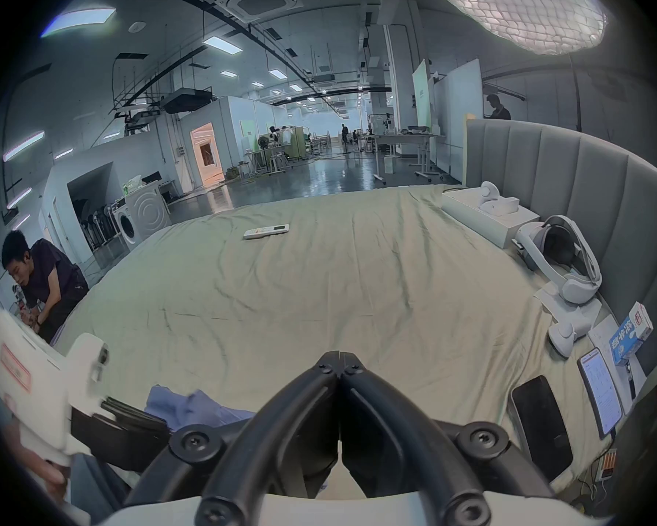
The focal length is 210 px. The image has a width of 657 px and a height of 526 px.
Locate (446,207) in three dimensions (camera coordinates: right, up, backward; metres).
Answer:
(0.392, 0.189, -0.612)

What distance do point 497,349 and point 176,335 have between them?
0.58 metres

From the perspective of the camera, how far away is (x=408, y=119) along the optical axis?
4444 mm

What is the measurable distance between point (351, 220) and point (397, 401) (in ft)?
2.10

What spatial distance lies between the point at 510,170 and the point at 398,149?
19.143 ft

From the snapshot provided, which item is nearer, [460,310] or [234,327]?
[460,310]

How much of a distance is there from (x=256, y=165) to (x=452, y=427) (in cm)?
713.2

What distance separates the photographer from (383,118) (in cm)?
561.2

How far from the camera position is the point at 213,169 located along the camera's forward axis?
249.81 inches

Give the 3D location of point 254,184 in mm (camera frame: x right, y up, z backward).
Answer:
(-1808, 1912, -4692)

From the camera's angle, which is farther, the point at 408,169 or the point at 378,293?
the point at 408,169

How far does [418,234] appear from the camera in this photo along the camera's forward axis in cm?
53.2

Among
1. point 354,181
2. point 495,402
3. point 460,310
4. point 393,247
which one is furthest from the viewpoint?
point 354,181

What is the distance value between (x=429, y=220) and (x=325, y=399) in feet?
2.09

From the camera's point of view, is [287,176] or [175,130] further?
[175,130]

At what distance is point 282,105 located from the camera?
5.69 metres

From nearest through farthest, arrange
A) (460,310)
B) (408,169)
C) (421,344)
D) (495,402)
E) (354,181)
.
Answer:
1. (495,402)
2. (421,344)
3. (460,310)
4. (354,181)
5. (408,169)

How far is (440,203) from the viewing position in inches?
27.67

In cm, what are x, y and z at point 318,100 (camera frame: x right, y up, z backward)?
(-37.0, 534.4, -552.6)

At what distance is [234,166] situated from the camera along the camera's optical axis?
6.09 meters

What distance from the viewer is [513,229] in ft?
1.30

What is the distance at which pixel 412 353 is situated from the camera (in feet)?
0.87

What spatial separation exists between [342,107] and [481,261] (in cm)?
720.4
